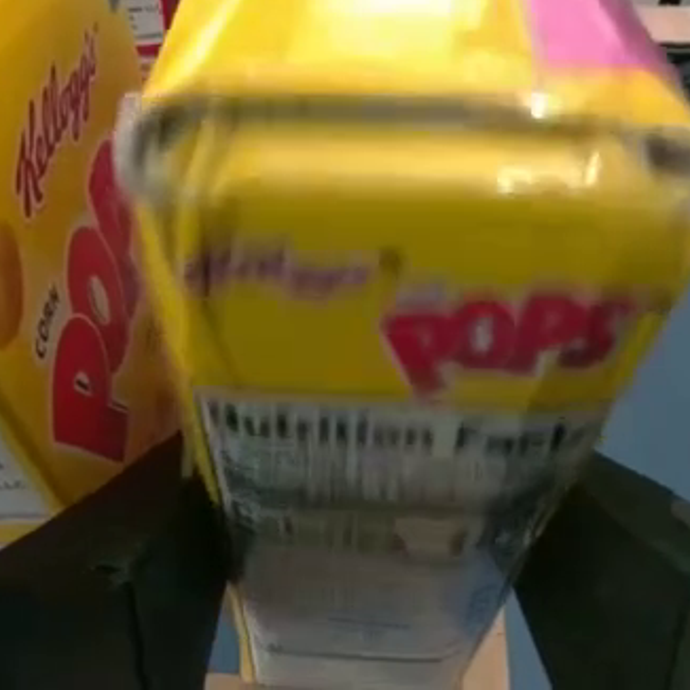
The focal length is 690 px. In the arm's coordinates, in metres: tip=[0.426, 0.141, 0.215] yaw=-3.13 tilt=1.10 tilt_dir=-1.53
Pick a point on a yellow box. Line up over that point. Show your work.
Yellow box: at (432, 331)
Spot straight below the gripper: (363, 435)
Error right in the picture: about 0.003 m
Error up in the picture: about -0.027 m (measured parallel to the ground, though from here the point appears above the landing spot)
Picture right, in the arm's axes = (cos(yaw), sin(yaw)) = (cos(-3.13), sin(-3.13)) = (-1.000, -0.012)
Picture up, in the arm's axes = (-sin(yaw), cos(yaw)) = (0.012, -1.000)
Move = error right * picture right + error up * picture up = 0.003 * (-1.000, -0.012) + (-0.027) * (0.012, -1.000) = (-0.003, 0.027) m
Target = tip + move = (0.426, 0.141) + (-0.003, 0.027) = (0.423, 0.168) m
Length of the move = sqrt((-0.003)^2 + 0.027^2) = 0.027 m
Already lined up (within 0.02 m)? 0.027 >= 0.02, so no
